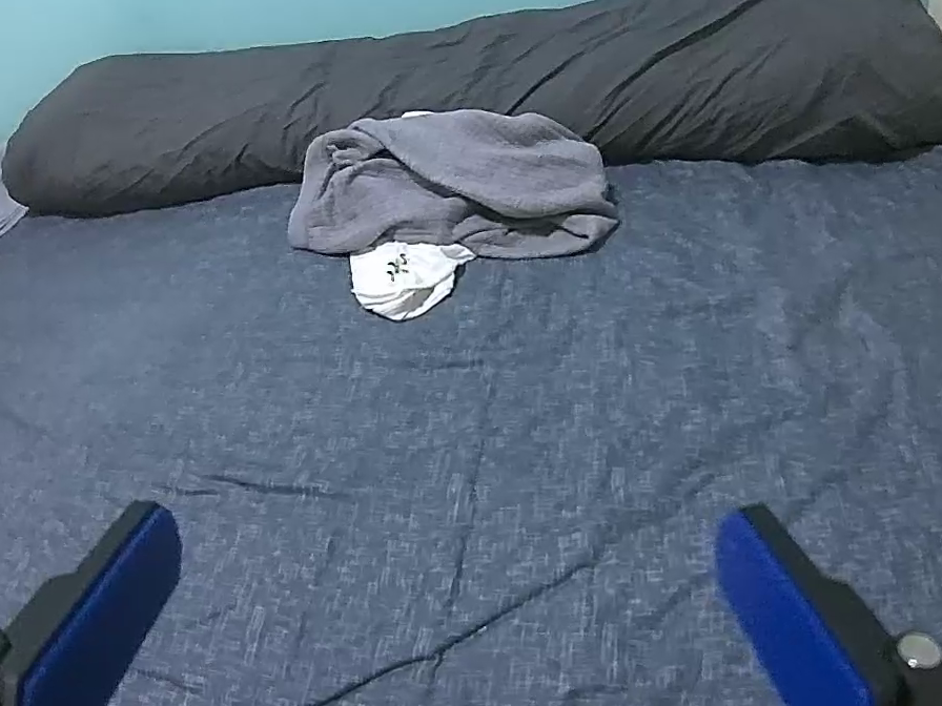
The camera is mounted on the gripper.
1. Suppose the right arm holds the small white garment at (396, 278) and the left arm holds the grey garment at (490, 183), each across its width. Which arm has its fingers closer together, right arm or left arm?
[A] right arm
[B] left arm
A
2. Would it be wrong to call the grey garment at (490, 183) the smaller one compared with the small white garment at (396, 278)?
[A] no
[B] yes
B
